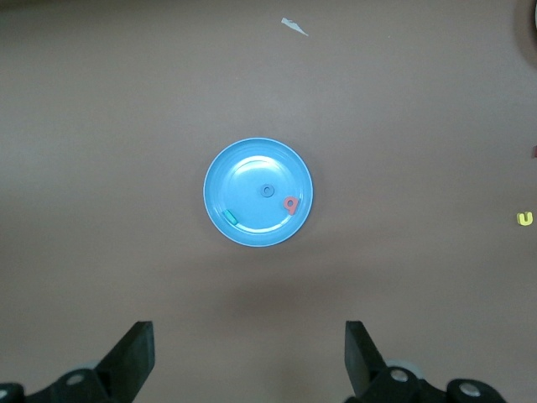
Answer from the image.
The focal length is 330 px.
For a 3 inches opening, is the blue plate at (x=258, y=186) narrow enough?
no

